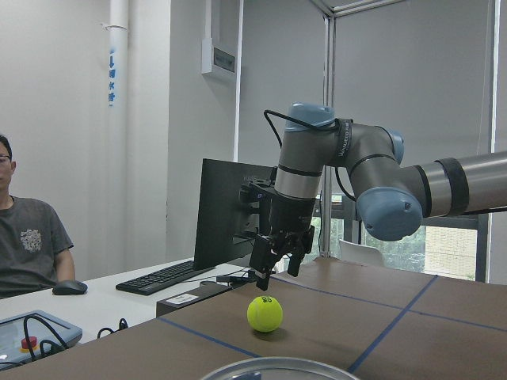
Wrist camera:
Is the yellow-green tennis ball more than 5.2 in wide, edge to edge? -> no
